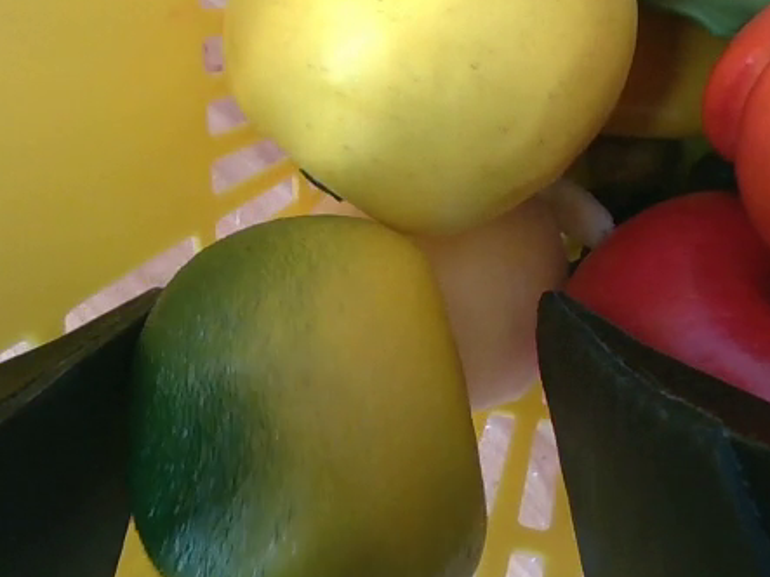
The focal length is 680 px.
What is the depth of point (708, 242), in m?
0.14
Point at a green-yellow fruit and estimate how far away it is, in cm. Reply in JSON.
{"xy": [306, 477], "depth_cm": 9.6}
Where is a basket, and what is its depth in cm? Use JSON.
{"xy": [44, 145], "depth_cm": 11.5}
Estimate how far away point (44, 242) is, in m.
0.12
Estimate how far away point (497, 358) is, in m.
0.16
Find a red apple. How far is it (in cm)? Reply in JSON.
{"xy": [685, 277], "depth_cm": 13.5}
